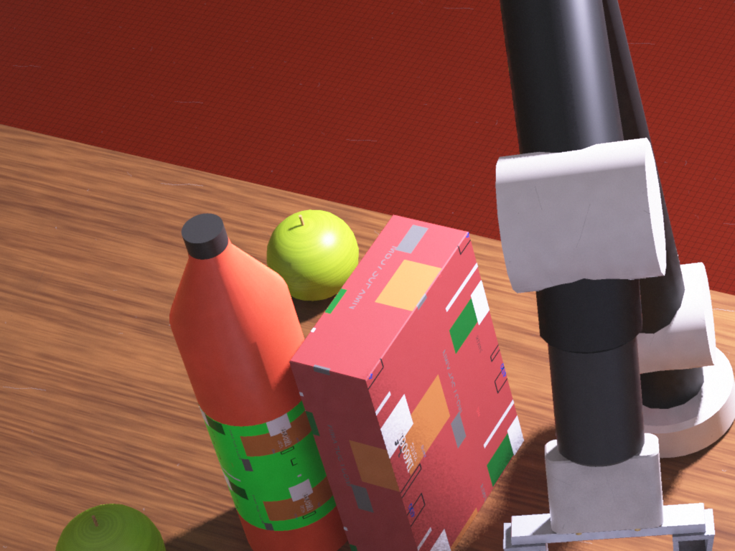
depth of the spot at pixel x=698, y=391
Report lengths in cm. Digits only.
244
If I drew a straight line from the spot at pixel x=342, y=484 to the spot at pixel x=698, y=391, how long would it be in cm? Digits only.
28
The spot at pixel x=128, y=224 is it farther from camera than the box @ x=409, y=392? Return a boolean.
true
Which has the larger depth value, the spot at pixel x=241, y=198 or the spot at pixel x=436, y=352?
spot at pixel x=241, y=198
